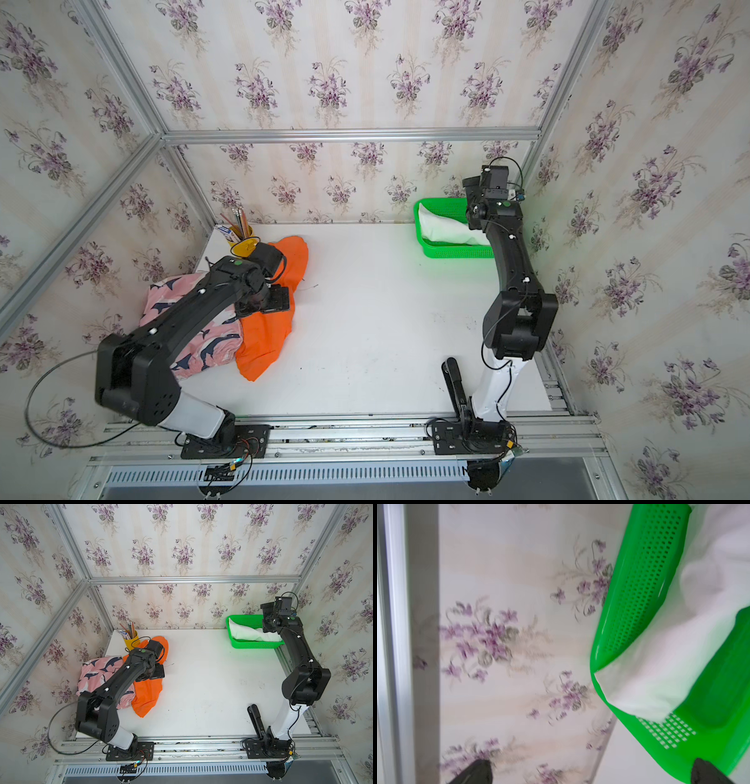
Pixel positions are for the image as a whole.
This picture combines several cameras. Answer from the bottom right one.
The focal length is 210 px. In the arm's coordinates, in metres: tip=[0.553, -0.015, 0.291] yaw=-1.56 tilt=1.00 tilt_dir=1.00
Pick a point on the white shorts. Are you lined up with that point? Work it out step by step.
White shorts: at (740, 561)
Spot straight below the gripper: (740, 708)
Error right in the picture: about 0.002 m
Error up in the picture: about 0.137 m
Picture right, in the arm's axes = (cos(yaw), sin(yaw)) = (cos(-1.56), sin(-1.56)) = (0.011, -1.000)
Picture up, in the arm's axes = (-sin(yaw), cos(yaw)) = (1.000, 0.011)
Move = error right * picture right + error up * picture up = 0.002 * (0.011, -1.000) + 0.137 * (1.000, 0.011) = (0.137, 0.000) m
Goal = tip + move = (0.553, -0.015) + (0.137, 0.000) = (0.690, -0.015) m
Length of the move = sqrt(0.137^2 + 0.000^2) = 0.137 m
Lined up (within 0.02 m)? 0.137 >= 0.02, so no
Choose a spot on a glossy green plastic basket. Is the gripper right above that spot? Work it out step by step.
Glossy green plastic basket: at (643, 578)
Spot straight below the gripper: (740, 708)
Error right in the picture: about -0.143 m
Error up in the picture: about 0.168 m
Picture right, in the arm's axes = (cos(yaw), sin(yaw)) = (cos(-1.56), sin(-1.56)) = (0.011, -1.000)
Picture up, in the arm's axes = (-sin(yaw), cos(yaw)) = (1.000, 0.011)
Move = error right * picture right + error up * picture up = -0.143 * (0.011, -1.000) + 0.168 * (1.000, 0.011) = (0.166, 0.145) m
Goal = tip + move = (0.553, -0.015) + (0.166, 0.145) = (0.719, 0.130) m
Length of the move = sqrt(0.166^2 + 0.145^2) = 0.220 m
Lined up (within 0.02 m)? 0.220 >= 0.02, so no
